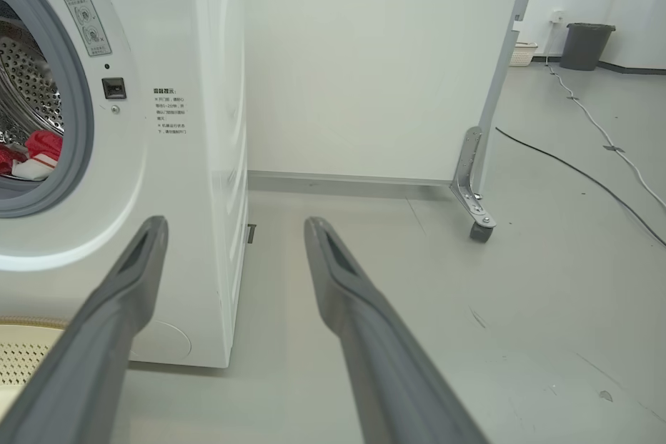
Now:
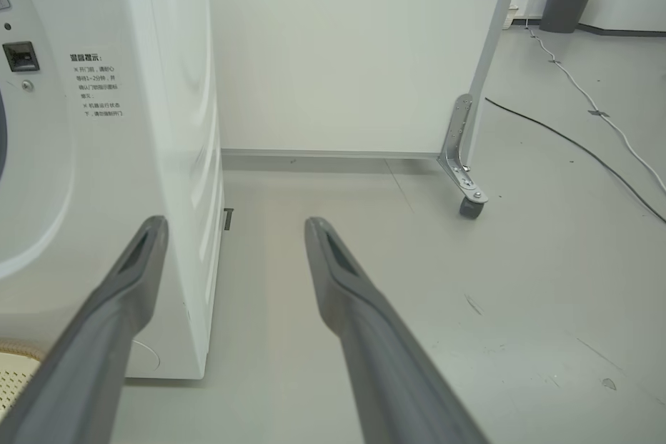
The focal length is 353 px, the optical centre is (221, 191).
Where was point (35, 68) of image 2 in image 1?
[123, 97]
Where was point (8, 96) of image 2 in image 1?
[99, 117]
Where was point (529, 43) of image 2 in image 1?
[549, 80]
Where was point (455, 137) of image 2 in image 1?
[466, 166]
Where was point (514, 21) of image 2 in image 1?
[533, 58]
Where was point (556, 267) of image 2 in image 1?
[561, 290]
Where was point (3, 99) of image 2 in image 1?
[95, 119]
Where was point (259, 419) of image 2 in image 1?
[276, 407]
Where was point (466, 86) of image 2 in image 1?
[476, 119]
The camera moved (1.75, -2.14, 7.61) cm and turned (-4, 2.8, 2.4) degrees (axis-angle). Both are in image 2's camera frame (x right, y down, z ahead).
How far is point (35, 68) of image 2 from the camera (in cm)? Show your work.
In image 1: (123, 97)
Lens distortion: small
With the camera's turn undone = (123, 97) rotated by (4, -2.8, -2.4) degrees = (97, 73)
Disparity in x = 97 - 35 = 62 px
Pixels from centre = 97 - 221 = -124 px
Depth = (focal length · move right - pixels from centre · move ahead) / disparity = (353 · 1.75 - (-124) · 7.61) / 62 = (617.75 - (-943.64)) / 62 = 1561.39 / 62 = 25.2 cm
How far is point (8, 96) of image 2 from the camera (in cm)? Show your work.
In image 1: (99, 117)
Lens distortion: small
With the camera's turn undone = (99, 117) rotated by (4, -2.8, -2.4) degrees = (73, 95)
Disparity in x = 73 - 8 = 65 px
Pixels from centre = 73 - 221 = -148 px
Depth = (focal length · move right - pixels from centre · move ahead) / disparity = (353 · 1.75 - (-148) · 7.61) / 65 = (617.75 - (-1126.28)) / 65 = 1744.03 / 65 = 26.8 cm
